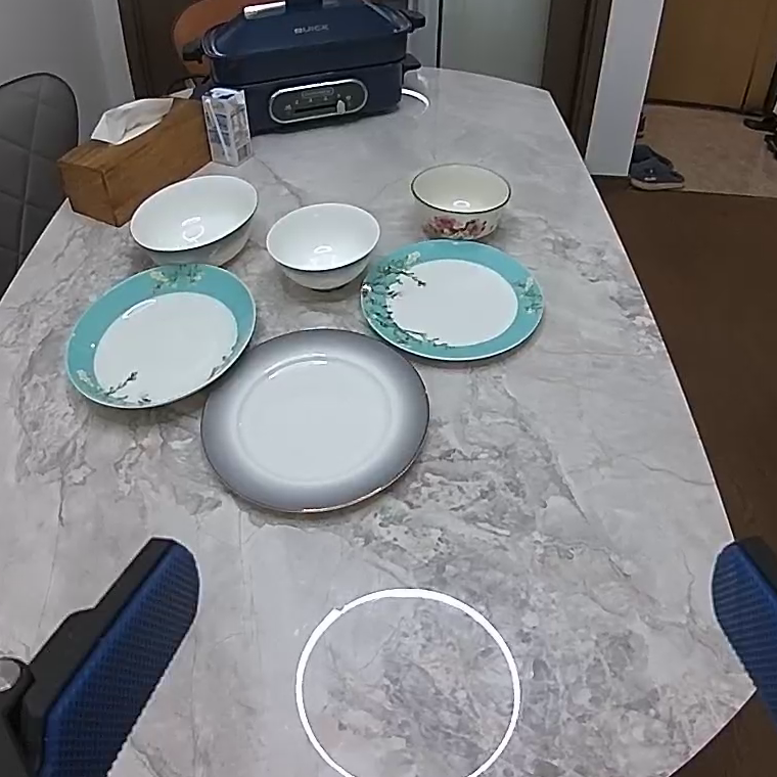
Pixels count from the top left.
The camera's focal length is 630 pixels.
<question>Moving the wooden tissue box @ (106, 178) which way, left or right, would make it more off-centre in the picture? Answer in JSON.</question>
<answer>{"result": "left"}</answer>
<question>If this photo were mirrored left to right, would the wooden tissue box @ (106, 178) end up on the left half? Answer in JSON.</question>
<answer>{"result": "no"}</answer>
